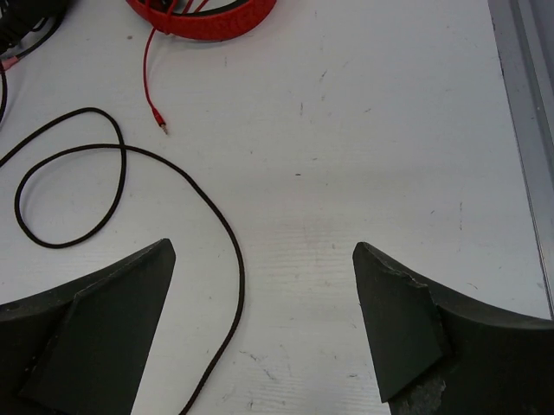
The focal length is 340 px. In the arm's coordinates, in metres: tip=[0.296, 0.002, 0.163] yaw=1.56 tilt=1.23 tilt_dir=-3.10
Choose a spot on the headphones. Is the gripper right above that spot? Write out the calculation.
Headphones: at (228, 22)
Spot straight below the gripper: (296, 288)
Gap right in the picture ≈ -0.062 m
Gap up in the picture ≈ 0.261 m
Picture right, in the arm's axes = (cos(yaw), sin(yaw)) = (cos(1.56), sin(1.56)) = (0.011, 1.000)
Picture up, in the arm's axes = (-sin(yaw), cos(yaw)) = (-1.000, 0.011)
Move = gap right * picture right + gap up * picture up = -0.062 * (0.011, 1.000) + 0.261 * (-1.000, 0.011) = (-0.262, -0.059) m
Goal = tip + move = (0.296, 0.002) + (-0.262, -0.059) = (0.034, -0.057) m
Length of the move = sqrt((-0.262)^2 + (-0.059)^2) = 0.269 m
Lined up (within 0.02 m)? 0.269 >= 0.02, so no
